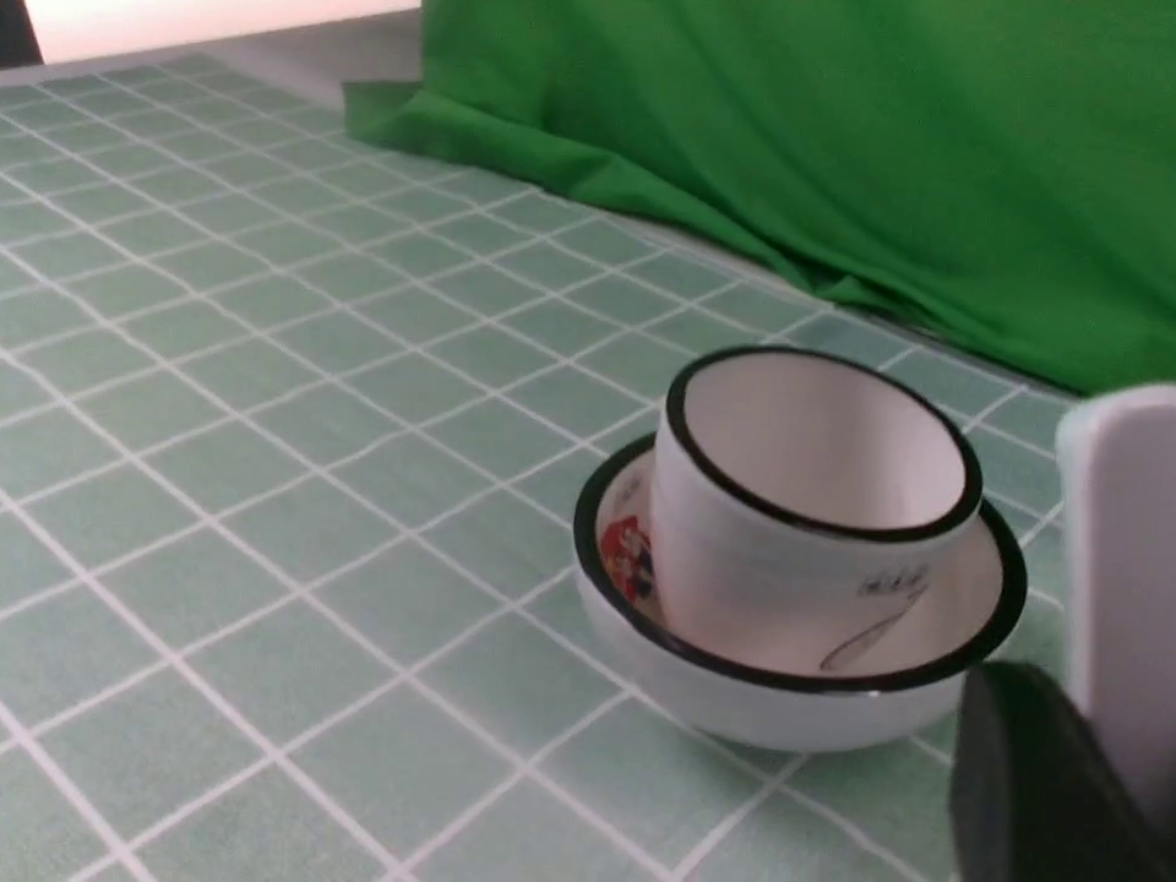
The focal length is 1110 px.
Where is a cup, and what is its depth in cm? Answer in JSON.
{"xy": [816, 475], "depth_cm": 28.5}
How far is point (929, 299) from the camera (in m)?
0.486
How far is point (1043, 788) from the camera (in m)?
0.087
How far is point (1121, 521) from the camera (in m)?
0.100
